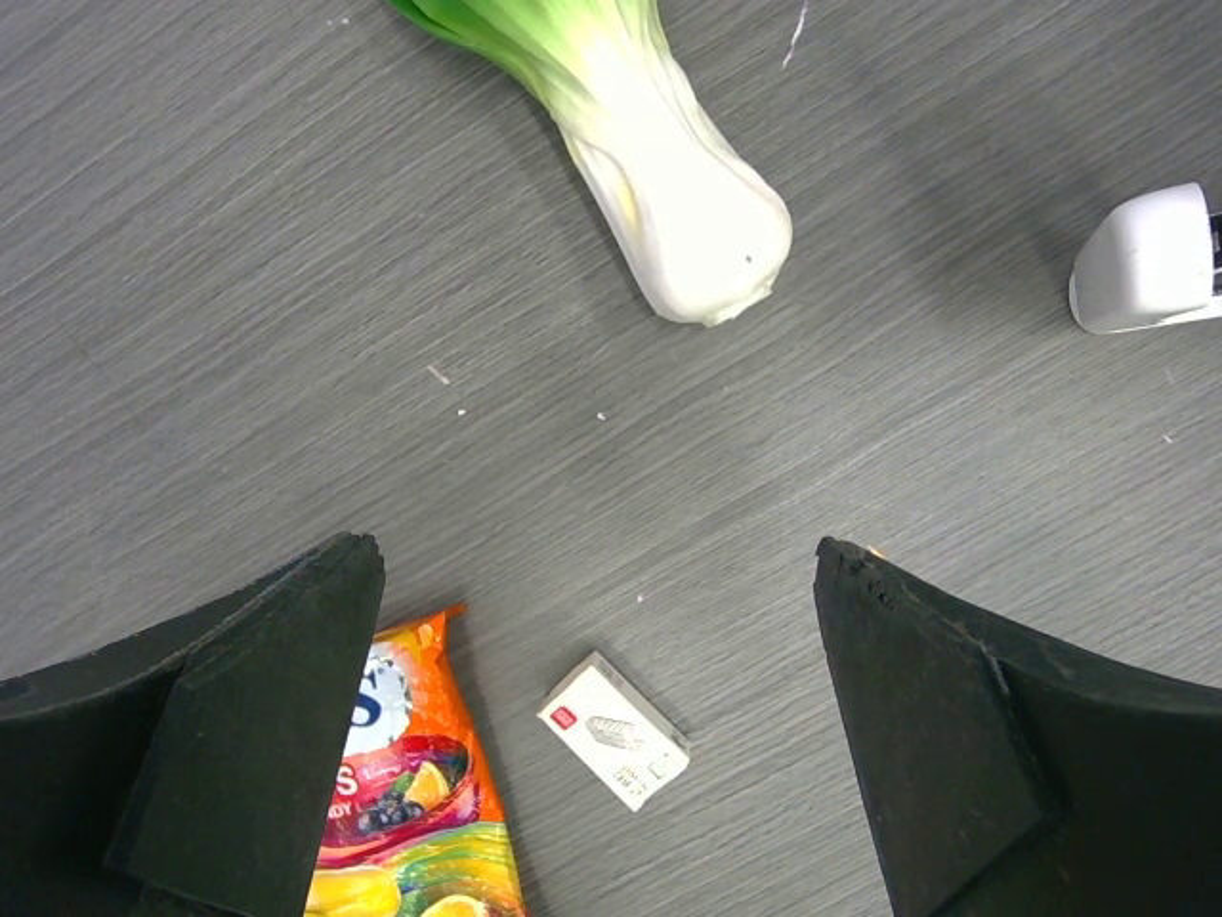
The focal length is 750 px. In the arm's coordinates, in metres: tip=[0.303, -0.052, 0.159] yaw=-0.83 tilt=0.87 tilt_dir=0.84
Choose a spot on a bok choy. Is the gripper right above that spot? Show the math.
Bok choy: at (701, 228)
Where the gripper would land: (644, 503)
Error right in the image: about 0.022 m
Error up in the image: about 0.089 m
Image right, in the arm's axes = (cos(yaw), sin(yaw)) = (cos(-0.83), sin(-0.83)) = (0.675, -0.738)
Image up, in the arm's axes = (-sin(yaw), cos(yaw)) = (0.738, 0.675)
Move = error right * image right + error up * image up = 0.022 * (0.675, -0.738) + 0.089 * (0.738, 0.675) = (0.081, 0.044) m
Target = tip + move = (0.303, -0.052) + (0.081, 0.044) = (0.384, -0.008) m
Distance to move = sqrt(0.081^2 + 0.044^2) = 0.092 m
Lined up (within 0.02 m)? 0.092 >= 0.02, so no
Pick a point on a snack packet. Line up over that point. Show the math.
Snack packet: at (413, 835)
Where the gripper would land: (644, 503)
Error right in the image: about -0.086 m
Error up in the image: about -0.126 m
Image right, in the arm's axes = (cos(yaw), sin(yaw)) = (cos(-0.83), sin(-0.83)) = (0.675, -0.738)
Image up, in the arm's axes = (-sin(yaw), cos(yaw)) = (0.738, 0.675)
Move = error right * image right + error up * image up = -0.086 * (0.675, -0.738) + (-0.126) * (0.738, 0.675) = (-0.151, -0.022) m
Target = tip + move = (0.303, -0.052) + (-0.151, -0.022) = (0.152, -0.074) m
Distance to move = sqrt((-0.151)^2 + (-0.022)^2) = 0.153 m
Lined up before the move (within 0.02 m)? 0.153 >= 0.02, so no
